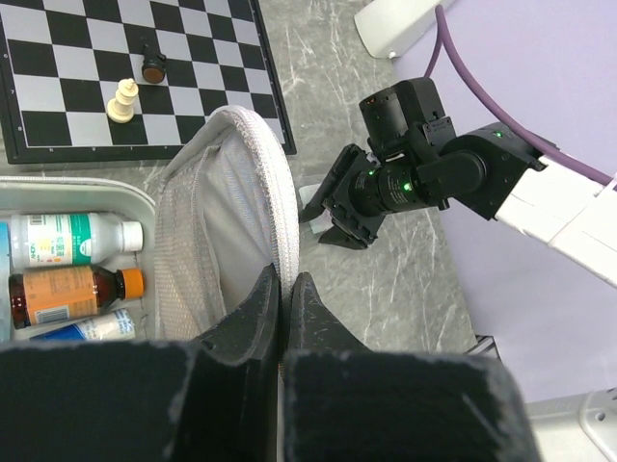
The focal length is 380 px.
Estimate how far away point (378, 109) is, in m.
0.351
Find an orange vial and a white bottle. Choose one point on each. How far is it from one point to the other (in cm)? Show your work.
Orange vial: pixel (52, 295), depth ≈ 30.0 cm
White bottle: pixel (84, 238), depth ≈ 32.0 cm
Offset across the image ≈ 4.8 cm
Depth offset = 32.0 - 30.0 = 2.0 cm
Straight-line distance = √(offset across the image² + depth offset²) = √(4.8² + 2.0²) = 5.2 cm
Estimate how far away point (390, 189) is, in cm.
37.7
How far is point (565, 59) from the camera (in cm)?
54.7
